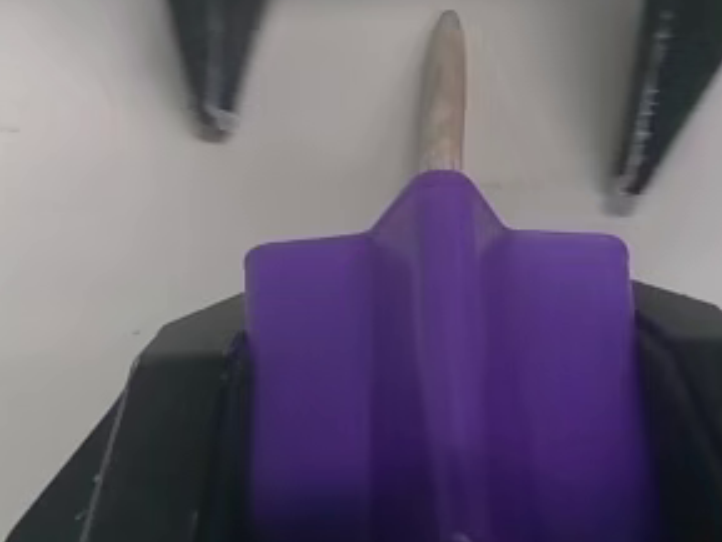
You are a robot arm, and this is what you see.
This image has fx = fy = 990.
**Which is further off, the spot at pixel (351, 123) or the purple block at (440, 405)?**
spot at pixel (351, 123)

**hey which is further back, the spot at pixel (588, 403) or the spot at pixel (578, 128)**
spot at pixel (578, 128)

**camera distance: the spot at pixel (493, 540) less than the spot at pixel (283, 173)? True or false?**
true

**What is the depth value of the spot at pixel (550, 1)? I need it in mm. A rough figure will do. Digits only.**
121

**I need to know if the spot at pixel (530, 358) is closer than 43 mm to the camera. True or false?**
false

